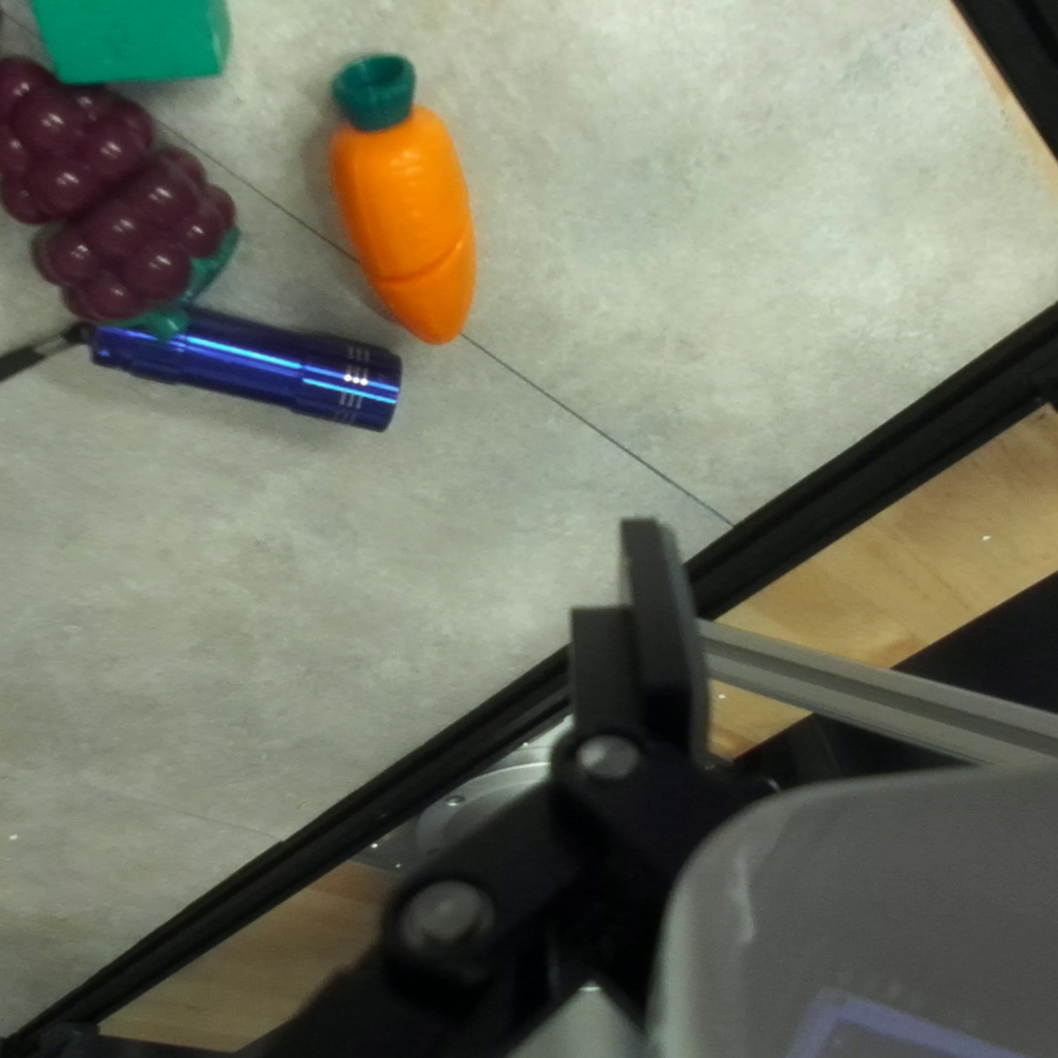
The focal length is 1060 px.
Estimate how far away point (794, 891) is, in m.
0.074
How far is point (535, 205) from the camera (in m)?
0.308
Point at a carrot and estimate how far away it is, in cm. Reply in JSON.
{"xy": [400, 185], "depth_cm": 26.6}
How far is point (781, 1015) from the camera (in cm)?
6.7
